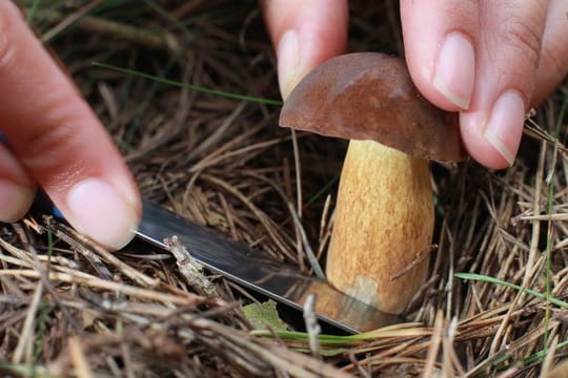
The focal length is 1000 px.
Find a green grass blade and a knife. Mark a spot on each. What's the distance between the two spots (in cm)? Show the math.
Green grass blade: at (191, 87), depth ≈ 25.6 cm
Knife: at (254, 268), depth ≈ 23.1 cm
Gap across the image ≈ 4.7 cm
Depth gap = 25.6 − 23.1 = 2.5 cm
Total distance = √(gap across the image² + depth gap²) = √(4.7² + 2.5²) = 5.3 cm
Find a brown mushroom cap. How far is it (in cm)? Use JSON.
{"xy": [373, 107], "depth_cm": 21.0}
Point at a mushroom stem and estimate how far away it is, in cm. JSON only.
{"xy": [381, 226], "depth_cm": 23.7}
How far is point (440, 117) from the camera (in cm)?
21.6
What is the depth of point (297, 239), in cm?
26.0
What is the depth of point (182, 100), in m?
0.315
